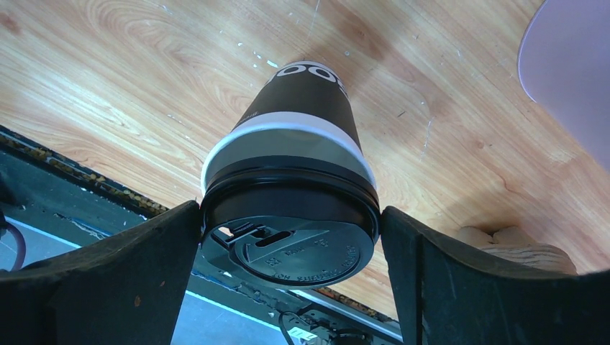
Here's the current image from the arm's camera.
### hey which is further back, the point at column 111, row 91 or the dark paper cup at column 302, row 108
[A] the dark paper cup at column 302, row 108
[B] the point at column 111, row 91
B

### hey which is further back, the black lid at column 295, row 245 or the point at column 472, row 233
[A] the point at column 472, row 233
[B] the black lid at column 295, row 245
A

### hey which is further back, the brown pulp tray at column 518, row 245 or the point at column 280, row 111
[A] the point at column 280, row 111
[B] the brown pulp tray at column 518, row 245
B

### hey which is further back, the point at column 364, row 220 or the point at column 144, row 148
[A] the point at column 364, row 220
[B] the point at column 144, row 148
B

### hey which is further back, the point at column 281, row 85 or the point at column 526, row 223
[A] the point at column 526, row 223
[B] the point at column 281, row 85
A

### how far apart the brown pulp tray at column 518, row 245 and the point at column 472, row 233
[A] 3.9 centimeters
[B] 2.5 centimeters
A

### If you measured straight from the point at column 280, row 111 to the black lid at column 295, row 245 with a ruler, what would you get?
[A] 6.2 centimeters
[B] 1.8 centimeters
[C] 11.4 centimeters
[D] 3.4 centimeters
A

